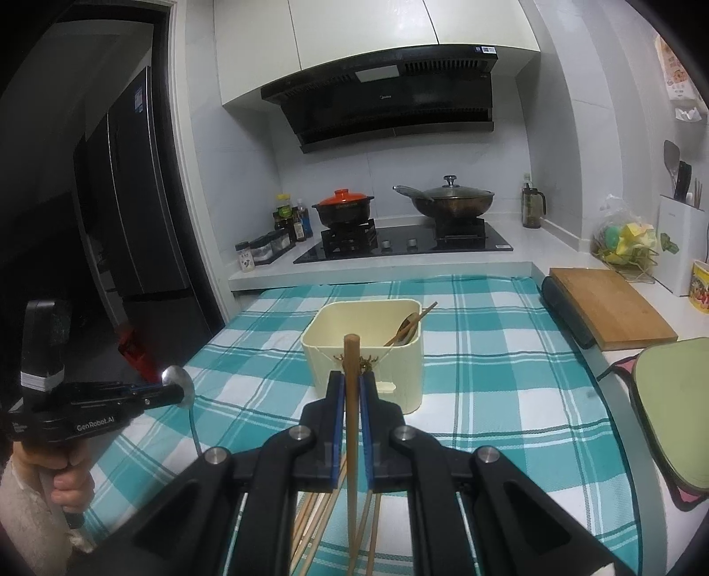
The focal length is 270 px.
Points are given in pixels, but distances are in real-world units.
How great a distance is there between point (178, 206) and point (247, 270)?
0.370m

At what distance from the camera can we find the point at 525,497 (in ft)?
0.146

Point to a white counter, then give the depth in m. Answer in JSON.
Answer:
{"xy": [523, 247], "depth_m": 0.742}

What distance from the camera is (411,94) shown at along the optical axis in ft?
2.682

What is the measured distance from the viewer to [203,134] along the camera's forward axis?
75.7cm

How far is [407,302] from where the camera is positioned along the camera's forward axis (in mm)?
420

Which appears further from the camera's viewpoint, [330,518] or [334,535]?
[330,518]

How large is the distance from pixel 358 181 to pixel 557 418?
1.240m

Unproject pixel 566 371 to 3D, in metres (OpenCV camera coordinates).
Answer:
(0.371, 0.112, 0.348)

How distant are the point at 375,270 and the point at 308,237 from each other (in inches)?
26.58

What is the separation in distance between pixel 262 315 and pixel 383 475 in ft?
2.424

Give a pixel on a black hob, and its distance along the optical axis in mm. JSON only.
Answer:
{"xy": [403, 243], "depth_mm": 942}

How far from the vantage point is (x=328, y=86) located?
2.636ft

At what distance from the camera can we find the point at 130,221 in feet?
3.020

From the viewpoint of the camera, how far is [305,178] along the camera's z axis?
1.276 metres

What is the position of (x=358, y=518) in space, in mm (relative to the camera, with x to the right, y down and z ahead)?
(10, 238, 237)

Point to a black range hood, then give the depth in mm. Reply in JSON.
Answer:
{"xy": [390, 93], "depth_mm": 828}

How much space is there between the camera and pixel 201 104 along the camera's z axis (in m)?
0.707

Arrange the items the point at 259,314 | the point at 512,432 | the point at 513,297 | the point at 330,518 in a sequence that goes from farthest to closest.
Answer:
the point at 259,314 > the point at 513,297 > the point at 512,432 > the point at 330,518

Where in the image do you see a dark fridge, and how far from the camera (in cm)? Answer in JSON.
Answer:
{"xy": [133, 208], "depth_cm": 87.8}

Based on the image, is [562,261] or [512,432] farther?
[562,261]
